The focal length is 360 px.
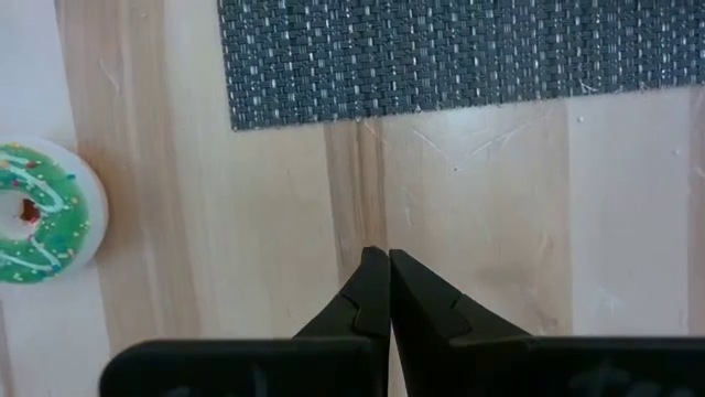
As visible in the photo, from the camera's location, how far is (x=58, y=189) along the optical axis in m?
0.112

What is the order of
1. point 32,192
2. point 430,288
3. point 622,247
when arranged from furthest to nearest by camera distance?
point 622,247, point 32,192, point 430,288

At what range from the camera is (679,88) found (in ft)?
0.415

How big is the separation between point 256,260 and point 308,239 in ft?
0.071

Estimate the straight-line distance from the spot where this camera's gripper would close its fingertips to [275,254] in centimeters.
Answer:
4.7

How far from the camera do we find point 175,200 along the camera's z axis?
0.131m

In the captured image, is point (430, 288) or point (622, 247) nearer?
point (430, 288)

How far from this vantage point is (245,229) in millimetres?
133

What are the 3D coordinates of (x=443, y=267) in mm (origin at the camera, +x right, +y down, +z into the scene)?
(33, 25, 134)

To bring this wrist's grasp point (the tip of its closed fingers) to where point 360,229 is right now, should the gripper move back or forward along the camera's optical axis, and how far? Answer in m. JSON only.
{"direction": "forward", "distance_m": 0.023}

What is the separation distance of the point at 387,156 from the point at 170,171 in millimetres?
79

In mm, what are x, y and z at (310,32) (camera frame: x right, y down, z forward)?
(-16, -59, 125)

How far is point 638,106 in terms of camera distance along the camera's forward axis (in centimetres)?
12.7

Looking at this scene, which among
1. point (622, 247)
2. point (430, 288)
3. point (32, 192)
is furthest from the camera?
point (622, 247)

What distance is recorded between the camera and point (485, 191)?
0.131 meters

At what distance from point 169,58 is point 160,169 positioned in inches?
1.55

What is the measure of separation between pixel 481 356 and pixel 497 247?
94 millimetres

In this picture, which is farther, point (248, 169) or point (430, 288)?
point (248, 169)

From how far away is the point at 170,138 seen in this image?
12.9 cm

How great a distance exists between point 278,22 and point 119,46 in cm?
5.7

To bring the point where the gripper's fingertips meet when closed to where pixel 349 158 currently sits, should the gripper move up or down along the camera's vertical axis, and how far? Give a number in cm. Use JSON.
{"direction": "up", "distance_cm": 3.4}

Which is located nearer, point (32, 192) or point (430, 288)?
point (430, 288)

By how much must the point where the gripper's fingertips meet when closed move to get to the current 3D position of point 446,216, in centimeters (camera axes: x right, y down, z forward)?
(2.3, -1.3, 2.3)

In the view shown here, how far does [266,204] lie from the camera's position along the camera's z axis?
13.1cm

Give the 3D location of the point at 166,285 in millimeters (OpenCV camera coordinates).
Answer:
(-72, 32, 135)

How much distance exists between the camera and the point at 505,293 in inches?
5.31

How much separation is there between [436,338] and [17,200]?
14.0 cm
